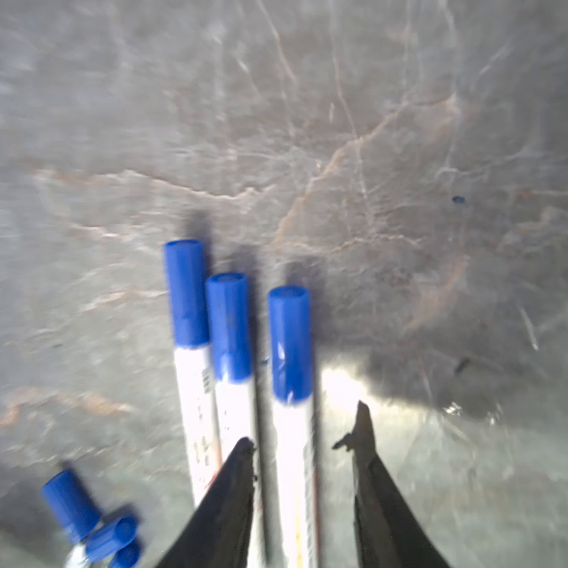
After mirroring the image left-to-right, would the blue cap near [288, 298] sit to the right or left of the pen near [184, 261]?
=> Left
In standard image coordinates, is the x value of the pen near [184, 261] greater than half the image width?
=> No
